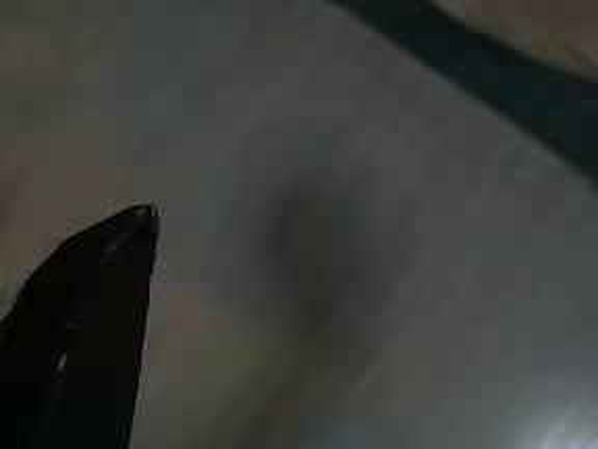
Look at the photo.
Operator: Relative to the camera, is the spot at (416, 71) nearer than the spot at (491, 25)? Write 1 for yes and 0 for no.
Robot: 0
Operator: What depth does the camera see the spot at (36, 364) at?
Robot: 7.9 cm
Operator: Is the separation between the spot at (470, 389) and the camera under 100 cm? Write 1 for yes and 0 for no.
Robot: 1
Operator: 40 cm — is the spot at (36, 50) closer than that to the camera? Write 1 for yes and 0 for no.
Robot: 0
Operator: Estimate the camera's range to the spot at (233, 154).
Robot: 82.0 cm
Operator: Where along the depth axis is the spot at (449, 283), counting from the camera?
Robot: 74.5 cm
